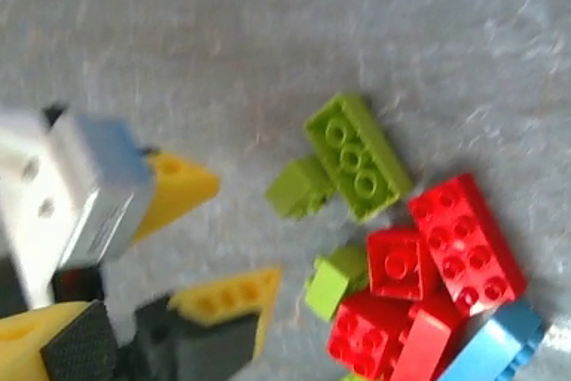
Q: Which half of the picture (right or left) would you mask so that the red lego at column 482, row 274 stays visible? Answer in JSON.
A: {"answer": "left"}
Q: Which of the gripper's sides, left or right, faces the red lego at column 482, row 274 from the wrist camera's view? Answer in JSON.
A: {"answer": "right"}
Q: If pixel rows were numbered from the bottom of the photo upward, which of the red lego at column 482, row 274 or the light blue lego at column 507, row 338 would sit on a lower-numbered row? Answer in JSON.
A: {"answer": "the light blue lego"}
